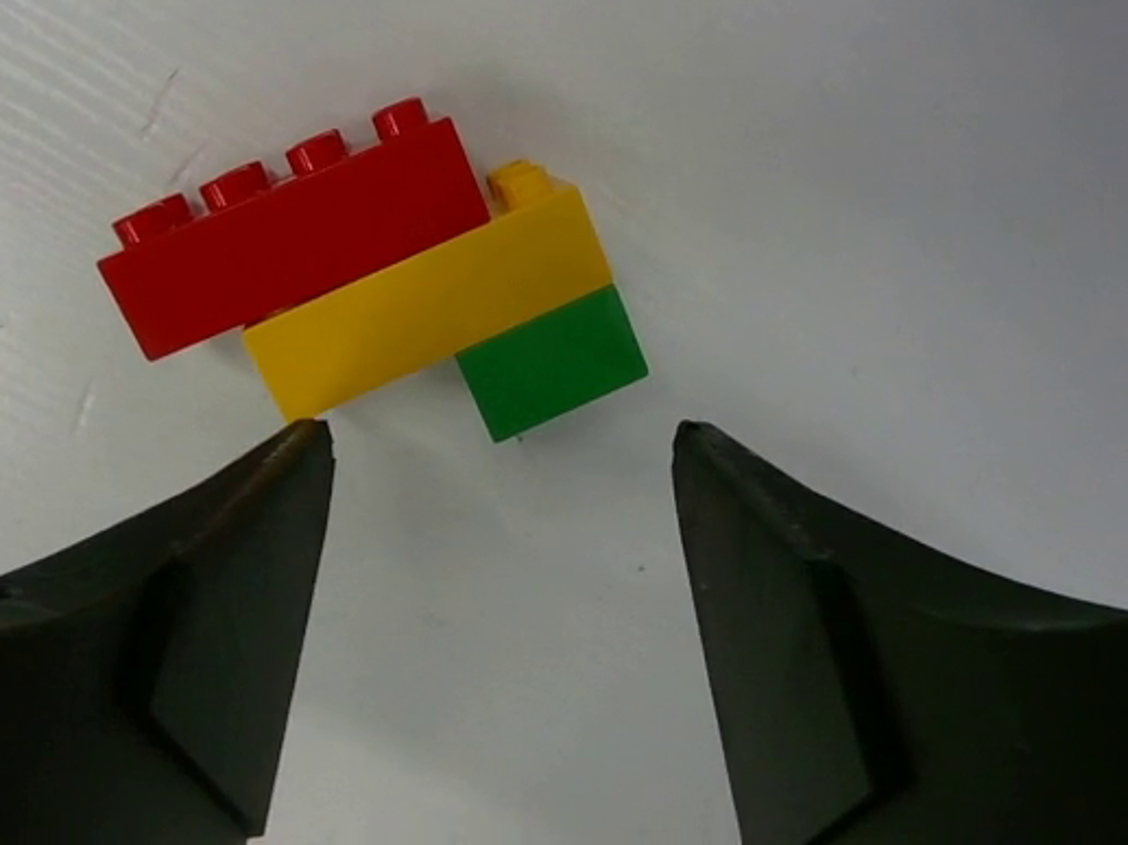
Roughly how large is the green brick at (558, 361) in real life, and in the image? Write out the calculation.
True size ≈ 3.1 cm
Edges: (476, 399), (631, 329)
Size in the image = √((631 − 476)² + (399 − 329)²) = 170 px
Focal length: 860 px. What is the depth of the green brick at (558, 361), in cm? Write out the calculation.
Distance from the camera = focal length × true size / size in the image = 860 × 3.1 / 170 = 15.7 cm
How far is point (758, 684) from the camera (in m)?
0.101
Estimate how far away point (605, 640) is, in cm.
20.8
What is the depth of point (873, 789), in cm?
6.9
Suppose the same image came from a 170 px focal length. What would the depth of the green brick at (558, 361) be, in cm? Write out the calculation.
Distance from the camera = focal length × true size / size in the image = 170 × 3.1 / 170 = 3.1 cm
